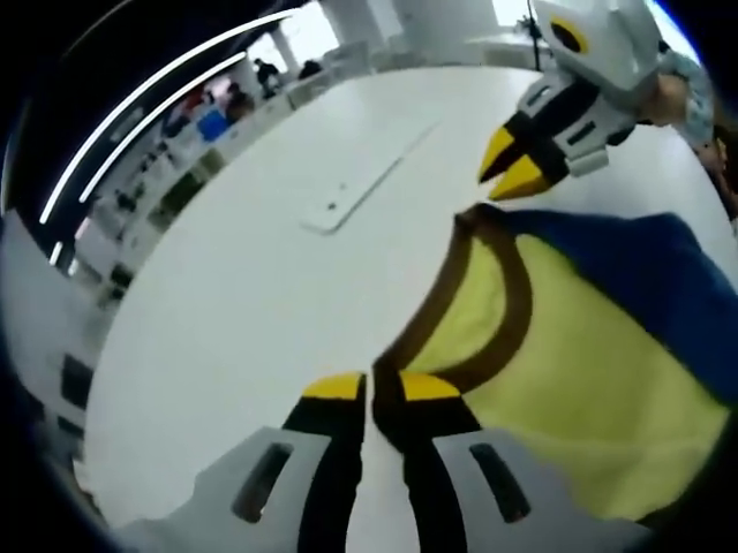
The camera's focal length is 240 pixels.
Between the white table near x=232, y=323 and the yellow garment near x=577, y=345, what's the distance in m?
0.285

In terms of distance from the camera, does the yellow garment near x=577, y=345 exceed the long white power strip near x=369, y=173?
no

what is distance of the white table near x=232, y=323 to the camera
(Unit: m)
0.209

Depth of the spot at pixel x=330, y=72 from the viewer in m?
1.480

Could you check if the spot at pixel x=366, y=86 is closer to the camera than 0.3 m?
no

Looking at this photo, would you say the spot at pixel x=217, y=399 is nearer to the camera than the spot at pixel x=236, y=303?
yes

